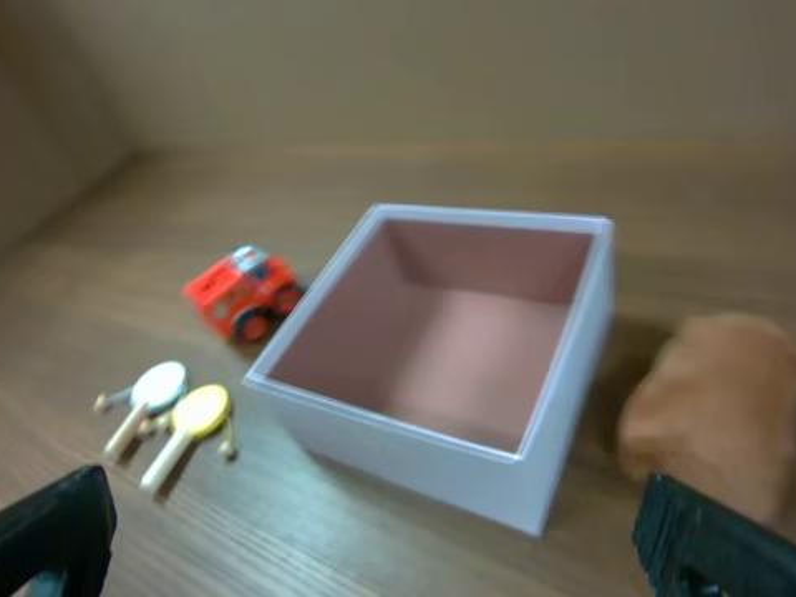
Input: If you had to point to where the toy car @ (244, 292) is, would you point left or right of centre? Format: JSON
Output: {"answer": "left"}
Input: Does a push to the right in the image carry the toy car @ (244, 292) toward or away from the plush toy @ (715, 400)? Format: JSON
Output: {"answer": "toward"}
